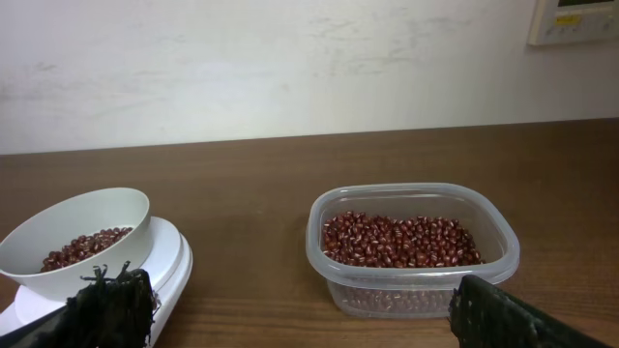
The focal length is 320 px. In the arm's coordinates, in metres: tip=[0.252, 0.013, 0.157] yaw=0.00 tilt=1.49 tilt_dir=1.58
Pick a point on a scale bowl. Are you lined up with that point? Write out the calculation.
Scale bowl: pixel (58, 227)
Where the gripper would land if it went straight down: below the image
Gap right in the image ≈ -0.261 m
Gap up in the image ≈ 0.175 m
Image right, in the arm's axes = (cos(yaw), sin(yaw)) = (cos(0.00), sin(0.00)) = (1.000, 0.000)
Image up, in the arm's axes = (-sin(yaw), cos(yaw)) = (0.000, 1.000)
Move = gap right · image right + gap up · image up = -0.261 · (1.000, 0.000) + 0.175 · (0.000, 1.000) = (-0.261, 0.175) m
Goal = tip + move = (0.252, 0.013) + (-0.261, 0.175) = (-0.009, 0.188) m
Length of the move = √((-0.261)² + 0.175²) = 0.314 m
Lined up (within 0.02 m)? 0.314 ≥ 0.02, so no
